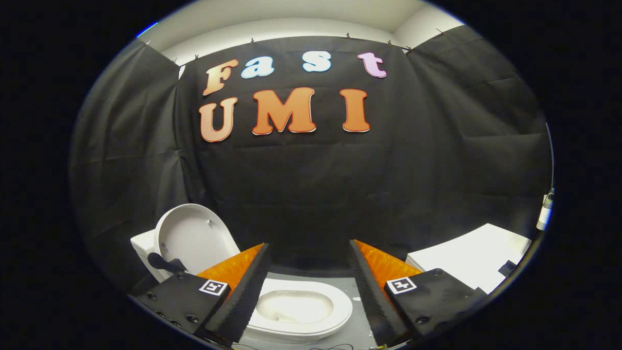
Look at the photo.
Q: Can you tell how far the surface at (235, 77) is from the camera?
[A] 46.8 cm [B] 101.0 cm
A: B
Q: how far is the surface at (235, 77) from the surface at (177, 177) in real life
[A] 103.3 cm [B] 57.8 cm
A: A
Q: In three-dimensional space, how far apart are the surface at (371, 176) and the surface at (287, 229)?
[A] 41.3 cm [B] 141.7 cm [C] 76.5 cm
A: C
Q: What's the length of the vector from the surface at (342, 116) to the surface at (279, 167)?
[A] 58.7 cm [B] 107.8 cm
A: A
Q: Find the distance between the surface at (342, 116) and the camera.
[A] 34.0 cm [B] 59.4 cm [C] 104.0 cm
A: C
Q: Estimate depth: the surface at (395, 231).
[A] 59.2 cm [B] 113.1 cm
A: B
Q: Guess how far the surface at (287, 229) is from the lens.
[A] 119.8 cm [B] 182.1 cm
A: A
